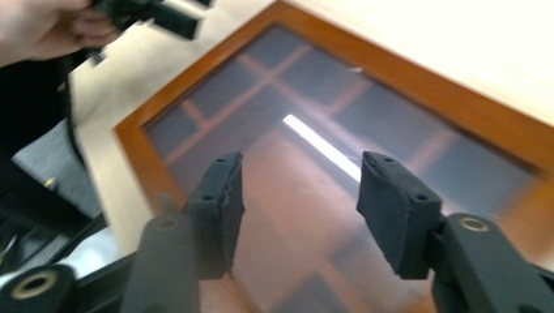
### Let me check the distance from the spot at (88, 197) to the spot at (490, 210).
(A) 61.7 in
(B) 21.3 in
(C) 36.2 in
A

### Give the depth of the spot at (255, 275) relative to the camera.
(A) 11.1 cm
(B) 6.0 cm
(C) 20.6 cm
C

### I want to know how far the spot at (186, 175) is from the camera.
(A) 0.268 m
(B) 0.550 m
A

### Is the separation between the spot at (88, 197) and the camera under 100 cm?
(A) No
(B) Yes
A

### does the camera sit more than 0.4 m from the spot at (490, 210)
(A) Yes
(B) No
B

